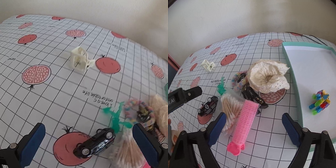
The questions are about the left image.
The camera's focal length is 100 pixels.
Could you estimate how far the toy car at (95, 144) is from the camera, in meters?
0.127 meters.
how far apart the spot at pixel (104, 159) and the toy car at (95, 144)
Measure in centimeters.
4.1 centimeters.
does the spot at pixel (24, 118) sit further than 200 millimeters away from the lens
No.
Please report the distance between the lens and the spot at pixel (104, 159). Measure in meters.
0.134 meters.
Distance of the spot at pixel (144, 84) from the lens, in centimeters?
25.1 centimeters.
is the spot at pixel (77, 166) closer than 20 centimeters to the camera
Yes.
